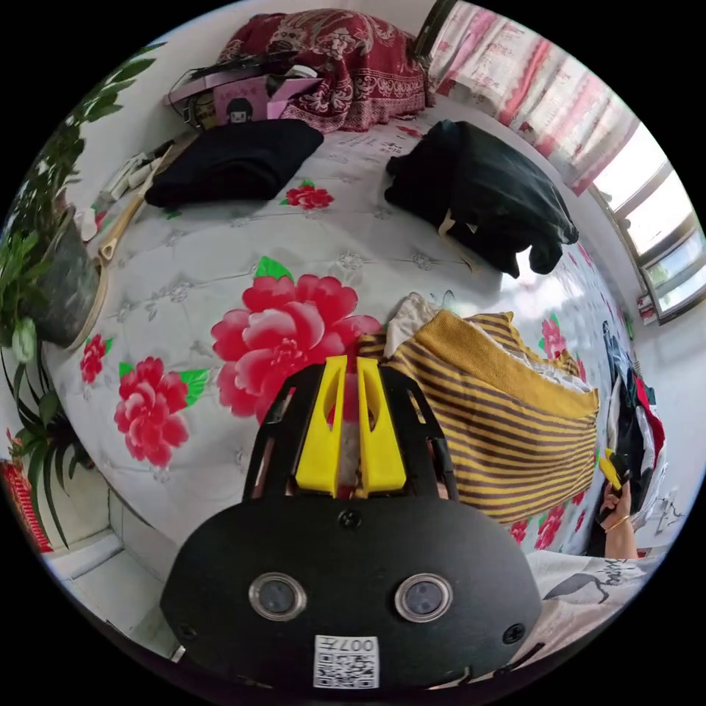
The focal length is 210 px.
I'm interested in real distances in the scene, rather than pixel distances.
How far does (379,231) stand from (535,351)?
0.442 meters

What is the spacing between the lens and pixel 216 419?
22.5 centimetres

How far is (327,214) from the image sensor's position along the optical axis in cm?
33.9

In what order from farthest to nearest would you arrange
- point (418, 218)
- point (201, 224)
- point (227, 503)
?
point (418, 218)
point (201, 224)
point (227, 503)

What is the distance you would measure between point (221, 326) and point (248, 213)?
0.240 m

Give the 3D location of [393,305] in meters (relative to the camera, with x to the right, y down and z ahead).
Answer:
(0.059, -0.083, 0.315)

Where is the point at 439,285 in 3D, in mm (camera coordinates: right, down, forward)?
(153, -134, 349)

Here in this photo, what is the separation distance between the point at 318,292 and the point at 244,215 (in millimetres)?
237

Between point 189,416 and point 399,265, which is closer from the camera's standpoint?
point 189,416

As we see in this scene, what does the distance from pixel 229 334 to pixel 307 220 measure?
24.7 centimetres

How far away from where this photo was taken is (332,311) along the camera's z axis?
0.290 metres

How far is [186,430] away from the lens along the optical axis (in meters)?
0.210

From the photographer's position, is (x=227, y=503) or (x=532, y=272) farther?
(x=532, y=272)

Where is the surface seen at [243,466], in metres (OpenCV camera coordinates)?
(-0.143, 0.137, 0.218)

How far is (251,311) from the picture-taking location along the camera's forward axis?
0.266 m

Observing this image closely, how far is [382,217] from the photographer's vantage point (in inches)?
14.43

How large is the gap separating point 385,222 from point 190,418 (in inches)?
18.82

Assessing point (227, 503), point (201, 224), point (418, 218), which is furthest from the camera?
point (418, 218)

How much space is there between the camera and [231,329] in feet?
0.836

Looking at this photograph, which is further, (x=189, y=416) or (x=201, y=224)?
(x=201, y=224)

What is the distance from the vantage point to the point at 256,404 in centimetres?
24.2

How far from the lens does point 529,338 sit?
38.3 cm

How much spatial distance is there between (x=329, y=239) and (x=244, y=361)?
24.5cm
